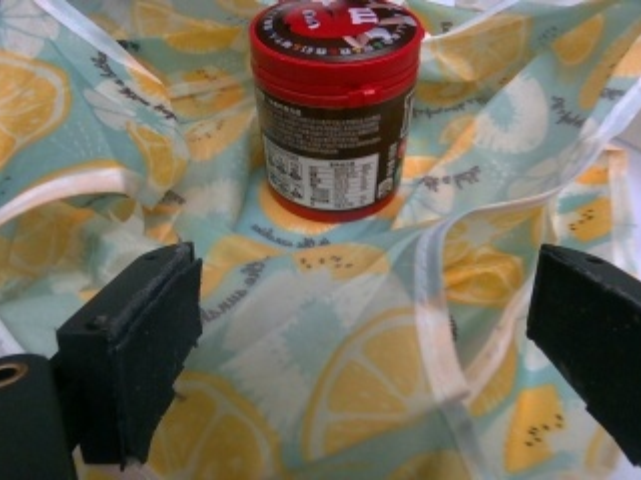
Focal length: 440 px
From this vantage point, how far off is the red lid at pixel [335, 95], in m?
0.148 m
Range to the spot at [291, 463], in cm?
9.1 cm
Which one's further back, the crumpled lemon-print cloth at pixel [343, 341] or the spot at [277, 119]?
the spot at [277, 119]
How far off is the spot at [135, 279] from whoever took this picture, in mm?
77 mm
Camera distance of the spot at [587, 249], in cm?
17.1 cm
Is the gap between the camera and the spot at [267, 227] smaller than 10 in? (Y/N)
Y
